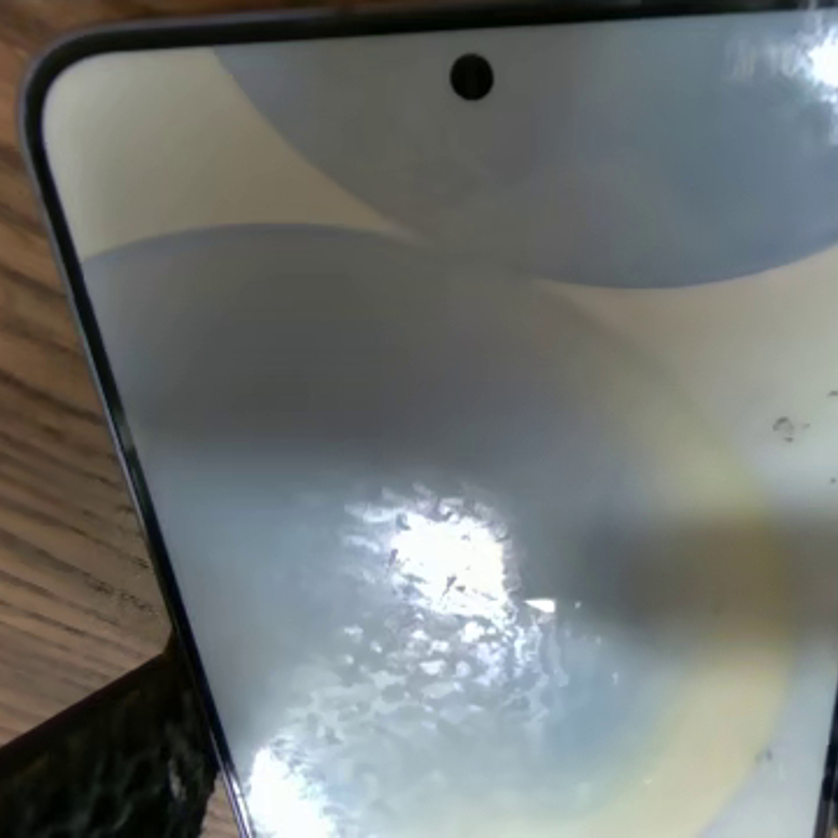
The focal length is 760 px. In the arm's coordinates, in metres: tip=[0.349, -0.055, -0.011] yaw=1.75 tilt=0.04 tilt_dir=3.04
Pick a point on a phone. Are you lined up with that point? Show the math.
Phone: at (492, 254)
Spot straight below the gripper: (525, 687)
Gap right in the image ≈ -0.004 m
Gap up in the image ≈ 0.056 m
Image right, in the arm's axes = (cos(yaw), sin(yaw)) = (cos(1.75), sin(1.75)) = (-0.178, 0.984)
Image up, in the arm's axes = (-sin(yaw), cos(yaw)) = (-0.984, -0.178)
Move = gap right * image right + gap up * image up = -0.004 * (-0.178, 0.984) + 0.056 * (-0.984, -0.178) = (-0.054, -0.014) m
New position = tip + move = (0.349, -0.055) + (-0.054, -0.014) = (0.295, -0.069) m
Length of the move = sqrt((-0.054)^2 + (-0.014)^2) = 0.056 m
Lined up (within 0.02 m)? 0.056 >= 0.02, so no
